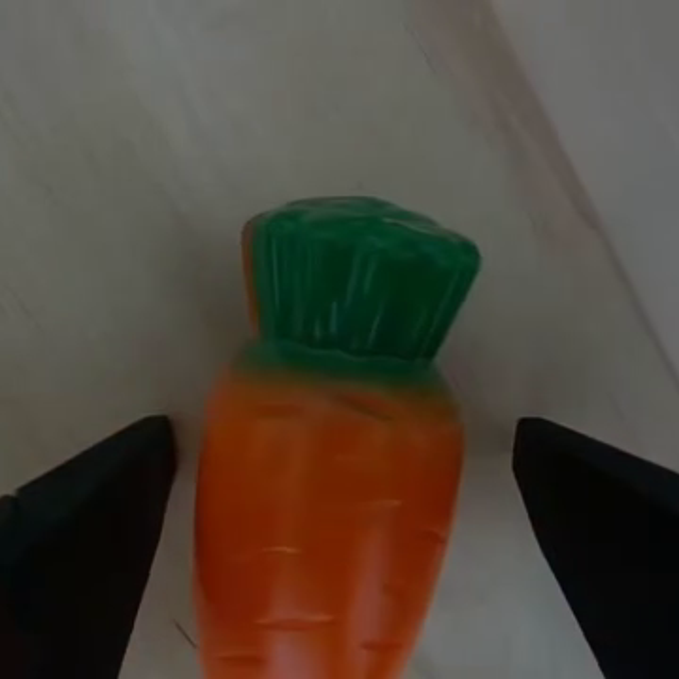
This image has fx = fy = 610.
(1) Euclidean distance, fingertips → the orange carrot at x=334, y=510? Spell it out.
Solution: Three centimetres.
